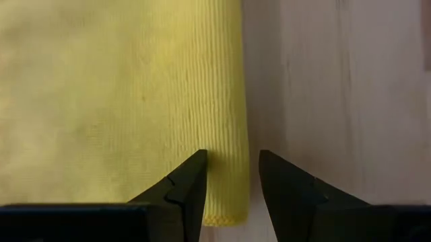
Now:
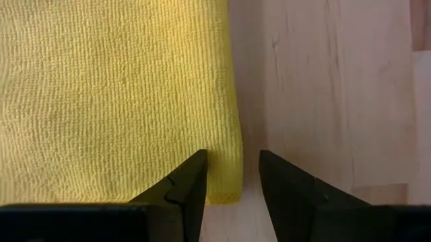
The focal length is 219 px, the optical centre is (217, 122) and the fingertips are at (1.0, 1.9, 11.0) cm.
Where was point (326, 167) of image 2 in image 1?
[338, 174]
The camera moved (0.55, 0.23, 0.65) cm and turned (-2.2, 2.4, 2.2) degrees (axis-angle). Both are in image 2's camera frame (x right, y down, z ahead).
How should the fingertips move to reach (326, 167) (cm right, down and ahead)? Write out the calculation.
In image 1: (338, 174)
Lens distortion: small
With the camera's turn undone = (338, 174) rotated by (2.2, -2.4, -2.2) degrees = (327, 160)
Shift in y = 160 − 167 = -7 px, too small to triangulate
Depth ≈ 11.5 cm
Right of the camera = (x − centre x) × depth ÷ focal length = (326 − 217) × 11.5 ÷ 219 = 5.7 cm
Down from the camera = (y − centre y) × depth ÷ focal length = (167 − 122) × 11.5 ÷ 219 = 2.4 cm
Offset = (right, down, depth) − fingertips = (5.7, 2.4, 11.5) − (1.0, 1.9, 11.0) = (4.7, 0.5, 0.5) cm
Between the fingers? maybe
